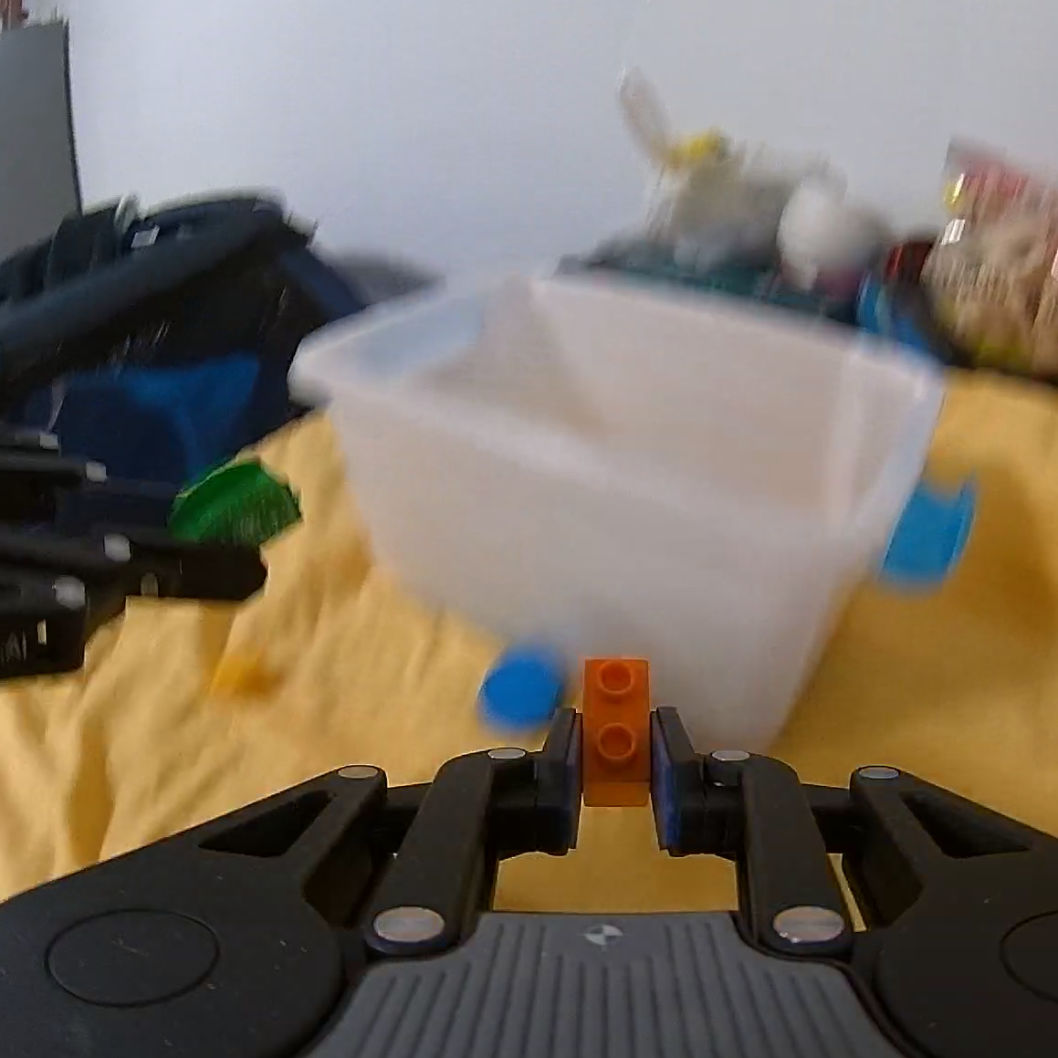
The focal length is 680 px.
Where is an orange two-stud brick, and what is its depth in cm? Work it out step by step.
Position in the image: (615, 730)
Edges: (616, 657), (616, 807)
Size in the image = 807 - 657 = 150 px
Real size: about 2.9 cm
Depth = focal length * real size / size in the image = 680 * 2.9 / 150 = 13.1 cm
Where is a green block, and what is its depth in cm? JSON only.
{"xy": [235, 502], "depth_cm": 17.4}
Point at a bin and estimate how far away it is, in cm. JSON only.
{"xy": [623, 466], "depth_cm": 21.3}
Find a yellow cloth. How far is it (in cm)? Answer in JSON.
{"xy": [166, 758], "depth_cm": 26.6}
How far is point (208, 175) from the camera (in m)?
1.10
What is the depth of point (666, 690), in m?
0.28
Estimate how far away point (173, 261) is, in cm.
50.1
